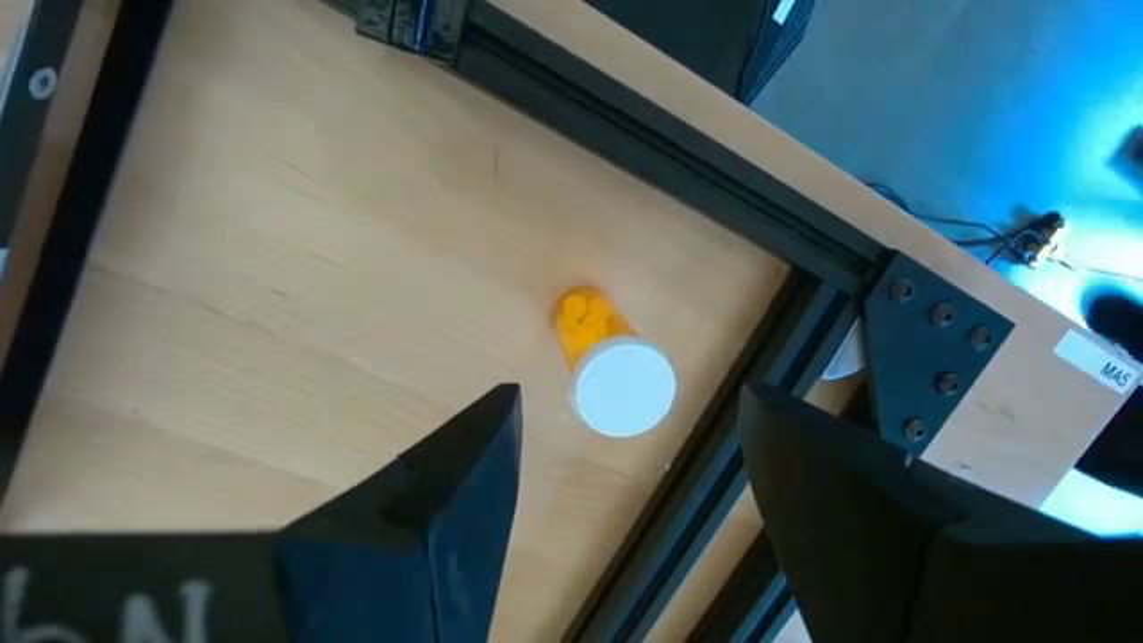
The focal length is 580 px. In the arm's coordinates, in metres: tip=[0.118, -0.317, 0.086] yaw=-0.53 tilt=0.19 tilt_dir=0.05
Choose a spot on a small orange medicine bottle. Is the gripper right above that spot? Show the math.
Small orange medicine bottle: at (625, 384)
Spot straight below the gripper: (589, 360)
Error right in the picture ~ 0.010 m
Error up in the picture ~ -0.007 m
Picture right, in the arm's axes = (cos(yaw), sin(yaw)) = (cos(-0.53), sin(-0.53)) = (0.863, -0.506)
Picture up, in the arm's axes = (-sin(yaw), cos(yaw)) = (0.506, 0.863)
Move = error right * picture right + error up * picture up = 0.010 * (0.863, -0.506) + (-0.007) * (0.506, 0.863) = (0.005, -0.011) m
Target = tip + move = (0.118, -0.317) + (0.005, -0.011) = (0.123, -0.328) m
Length of the move = sqrt(0.005**2 + (-0.011)**2) = 0.012 m
Lined up (within 0.02 m)? 0.012 < 0.02, so yes
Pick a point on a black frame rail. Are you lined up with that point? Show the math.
Black frame rail: at (458, 33)
Spot straight below the gripper: (589, 360)
Error right in the picture ~ -0.029 m
Error up in the picture ~ 0.079 m
Picture right, in the arm's axes = (cos(yaw), sin(yaw)) = (cos(-0.53), sin(-0.53)) = (0.863, -0.506)
Picture up, in the arm's axes = (-sin(yaw), cos(yaw)) = (0.506, 0.863)
Move = error right * picture right + error up * picture up = -0.029 * (0.863, -0.506) + 0.079 * (0.506, 0.863) = (0.015, 0.083) m
Target = tip + move = (0.118, -0.317) + (0.015, 0.083) = (0.133, -0.234) m
Length of the move = sqrt(0.015**2 + 0.083**2) = 0.084 m
Lined up (within 0.02 m)? 0.084 >= 0.02, so no
